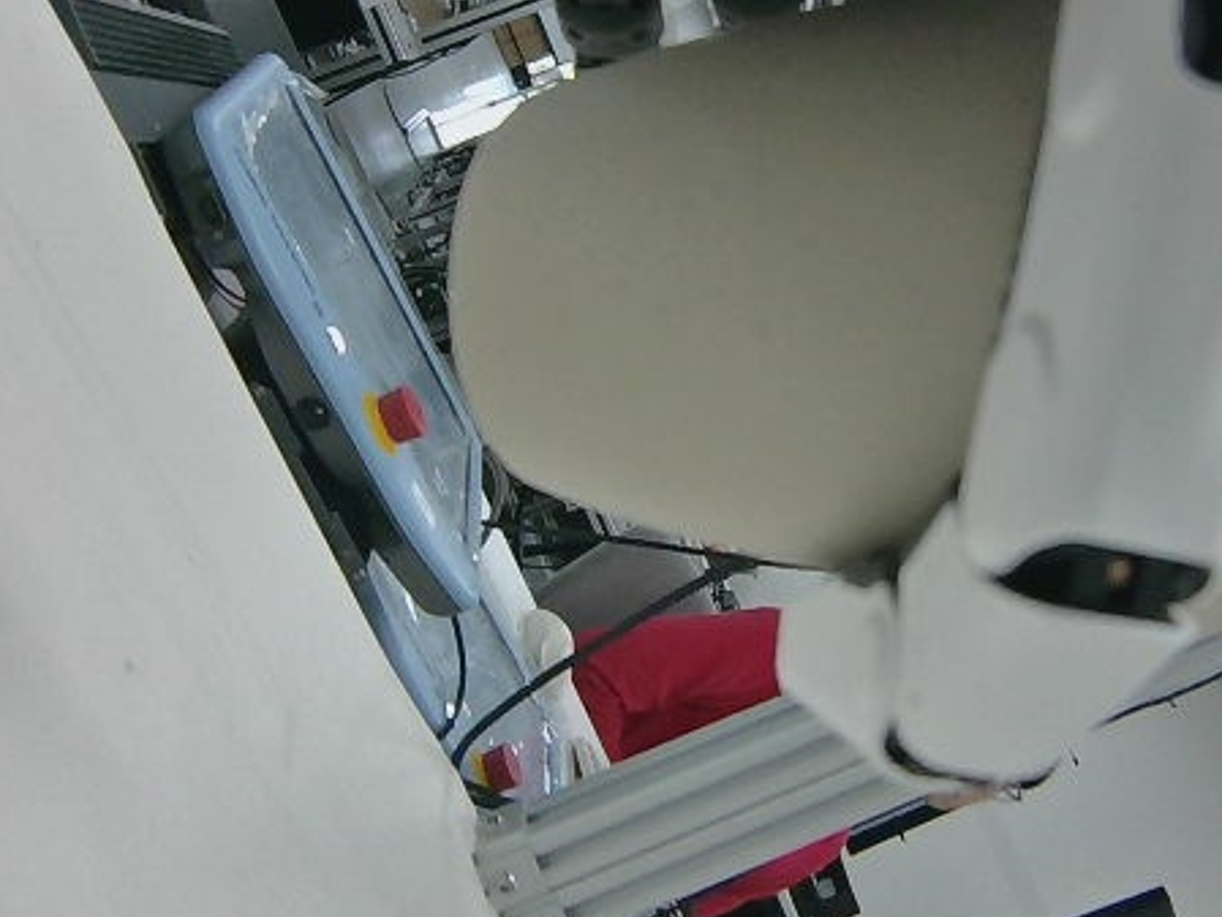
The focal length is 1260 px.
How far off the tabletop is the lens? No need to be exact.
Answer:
0.19 m
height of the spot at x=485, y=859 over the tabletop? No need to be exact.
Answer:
0.00 m
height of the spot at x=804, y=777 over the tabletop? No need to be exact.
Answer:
0.15 m
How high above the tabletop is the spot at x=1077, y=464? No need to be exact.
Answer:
0.21 m
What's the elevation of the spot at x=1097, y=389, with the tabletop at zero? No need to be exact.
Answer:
0.21 m
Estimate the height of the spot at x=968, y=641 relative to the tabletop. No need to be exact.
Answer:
0.20 m
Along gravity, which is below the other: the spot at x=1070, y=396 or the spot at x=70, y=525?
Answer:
The spot at x=70, y=525
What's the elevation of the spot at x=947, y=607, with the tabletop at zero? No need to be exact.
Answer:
0.20 m
